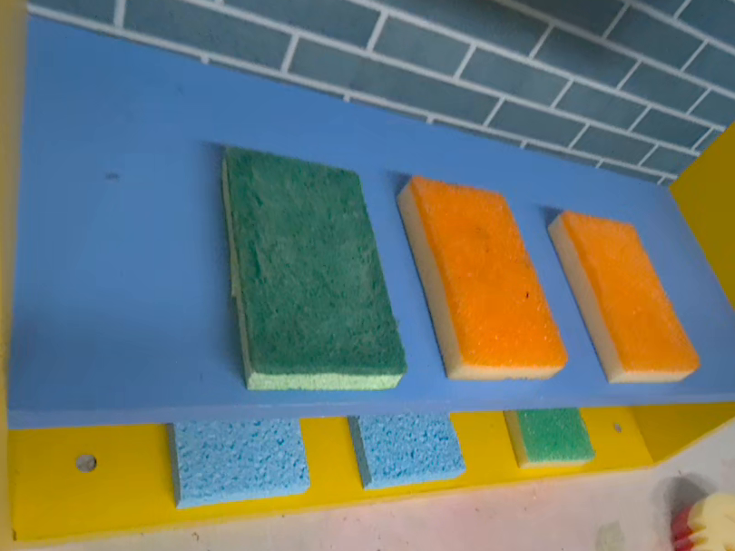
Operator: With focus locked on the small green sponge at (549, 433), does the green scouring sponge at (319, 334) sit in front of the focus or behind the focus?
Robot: In front of the focus.
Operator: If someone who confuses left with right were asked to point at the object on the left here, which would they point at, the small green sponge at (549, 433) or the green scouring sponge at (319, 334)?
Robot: The small green sponge.
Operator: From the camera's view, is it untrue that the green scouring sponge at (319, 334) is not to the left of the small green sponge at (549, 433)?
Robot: Yes.
